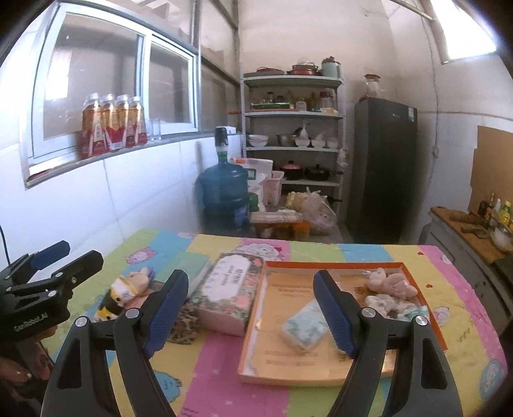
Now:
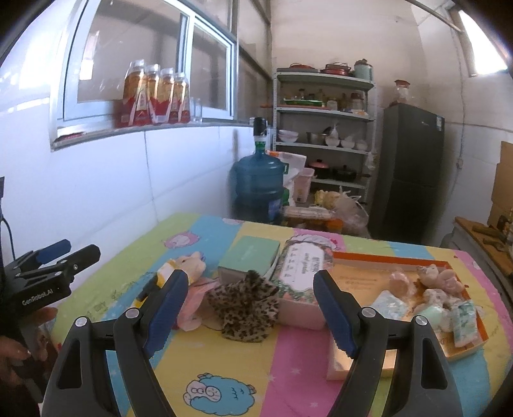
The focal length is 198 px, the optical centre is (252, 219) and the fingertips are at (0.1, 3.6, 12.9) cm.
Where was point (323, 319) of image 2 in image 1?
[242, 327]
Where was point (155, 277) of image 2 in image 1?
[110, 290]
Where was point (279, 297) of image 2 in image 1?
[194, 306]
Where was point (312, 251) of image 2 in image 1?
[239, 263]
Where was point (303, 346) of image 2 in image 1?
[225, 350]
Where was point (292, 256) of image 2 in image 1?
[217, 269]
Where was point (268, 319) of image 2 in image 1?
[185, 325]
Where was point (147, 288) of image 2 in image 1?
[105, 300]
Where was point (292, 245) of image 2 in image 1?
[222, 258]
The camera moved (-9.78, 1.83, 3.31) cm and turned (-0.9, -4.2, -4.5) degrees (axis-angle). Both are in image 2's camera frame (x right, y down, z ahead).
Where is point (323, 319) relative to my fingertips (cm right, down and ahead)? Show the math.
Match in image 1: (242, 327)
Lens distortion: too large to triangulate
Depth ≈ 21.0 cm
Right of the camera ≈ 8.8 cm
Down from the camera ≈ 12.4 cm
Offset = (right, down, depth) - fingertips = (8.8, 12.4, 21.0) - (0.1, 3.6, 12.9) = (8.7, 8.8, 8.1) cm
Between the fingers? no
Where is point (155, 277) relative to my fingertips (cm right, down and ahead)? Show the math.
Match in image 1: (110, 290)
Lens distortion: too large to triangulate
Depth ≈ 24.2 cm
Right of the camera ≈ -13.3 cm
Down from the camera ≈ 8.0 cm
Offset = (right, down, depth) - fingertips = (-13.3, 8.0, 24.2) - (0.1, 3.6, 12.9) = (-13.4, 4.4, 11.3) cm
Between the fingers? no
